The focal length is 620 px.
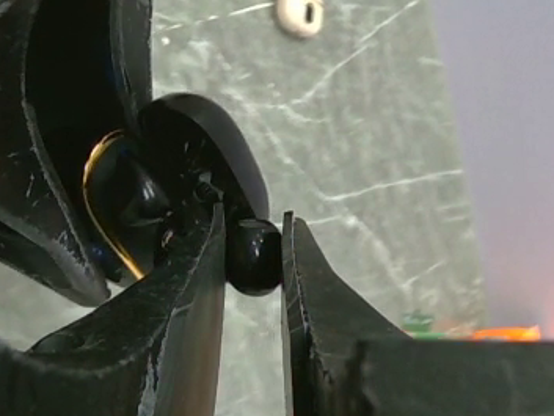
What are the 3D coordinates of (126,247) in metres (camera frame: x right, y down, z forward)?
(-0.036, 0.009, 0.147)

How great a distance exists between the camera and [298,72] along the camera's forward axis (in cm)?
57.8

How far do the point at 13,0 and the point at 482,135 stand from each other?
0.80m

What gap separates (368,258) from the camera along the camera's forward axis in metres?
0.67

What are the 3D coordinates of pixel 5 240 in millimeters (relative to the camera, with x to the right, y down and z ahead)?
(-63, 8, 144)

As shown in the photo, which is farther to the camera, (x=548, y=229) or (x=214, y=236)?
(x=548, y=229)

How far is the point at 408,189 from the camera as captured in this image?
2.411 ft

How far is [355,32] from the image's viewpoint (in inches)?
25.57

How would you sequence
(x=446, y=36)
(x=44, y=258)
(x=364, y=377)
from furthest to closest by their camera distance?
(x=446, y=36) > (x=44, y=258) > (x=364, y=377)

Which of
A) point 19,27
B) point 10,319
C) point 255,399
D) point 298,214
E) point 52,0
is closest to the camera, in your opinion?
point 19,27

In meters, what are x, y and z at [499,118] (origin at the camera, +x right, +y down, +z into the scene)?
(0.286, -0.116, 0.788)

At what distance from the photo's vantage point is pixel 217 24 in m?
0.50

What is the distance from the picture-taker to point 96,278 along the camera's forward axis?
156 millimetres

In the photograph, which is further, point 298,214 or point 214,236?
point 298,214

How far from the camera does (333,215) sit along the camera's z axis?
619 millimetres

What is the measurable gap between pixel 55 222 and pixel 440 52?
2.458 ft

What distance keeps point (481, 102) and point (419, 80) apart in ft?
0.32

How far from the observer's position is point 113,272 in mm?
156

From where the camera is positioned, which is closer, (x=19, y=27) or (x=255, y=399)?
(x=19, y=27)

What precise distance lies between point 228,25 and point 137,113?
386 mm

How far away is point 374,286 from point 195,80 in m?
0.32

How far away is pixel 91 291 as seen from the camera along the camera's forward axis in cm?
16.0

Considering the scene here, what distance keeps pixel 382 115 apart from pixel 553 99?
0.22m
